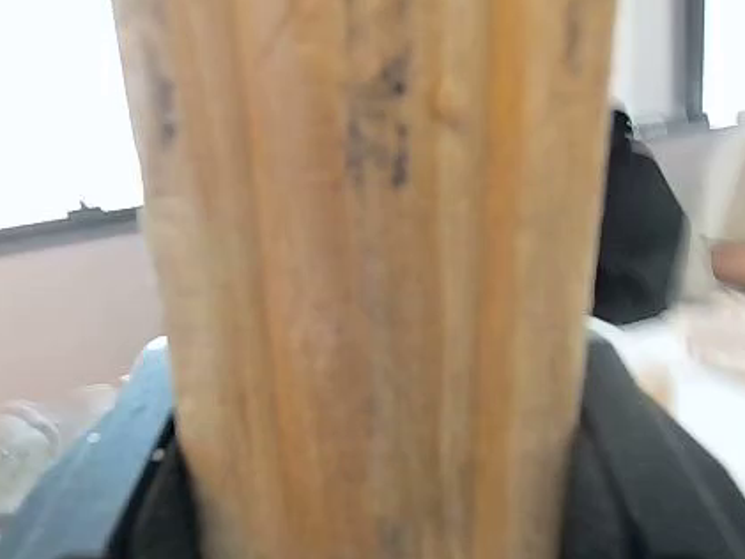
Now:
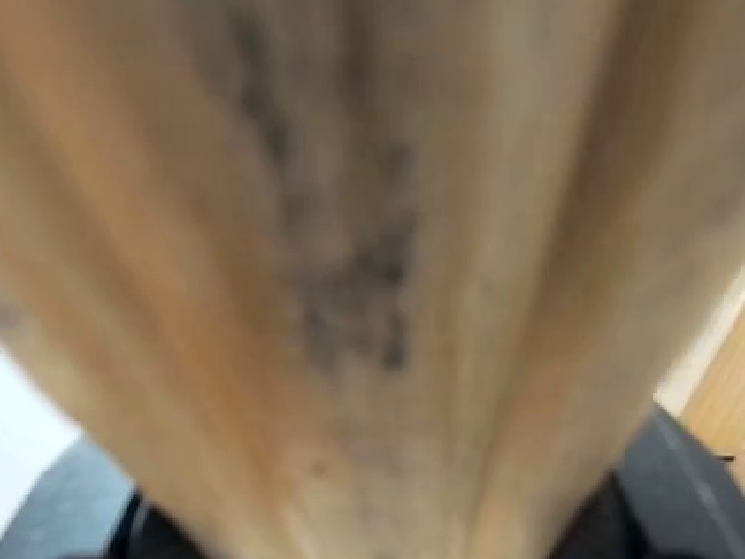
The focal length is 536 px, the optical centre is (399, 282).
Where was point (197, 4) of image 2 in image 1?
out of view
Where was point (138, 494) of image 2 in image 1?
on the gripper
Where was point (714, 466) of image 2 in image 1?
on the gripper
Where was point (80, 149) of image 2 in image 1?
out of view
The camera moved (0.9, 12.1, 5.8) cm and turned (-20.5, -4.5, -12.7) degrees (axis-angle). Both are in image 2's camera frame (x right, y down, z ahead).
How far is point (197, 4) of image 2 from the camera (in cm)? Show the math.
In image 1: out of view, so can't triangulate
Estimated depth ≈ 4.2 cm
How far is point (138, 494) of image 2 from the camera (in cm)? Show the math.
In image 1: it moves with the camera, so can't triangulate
Estimated depth ≈ 6.1 cm
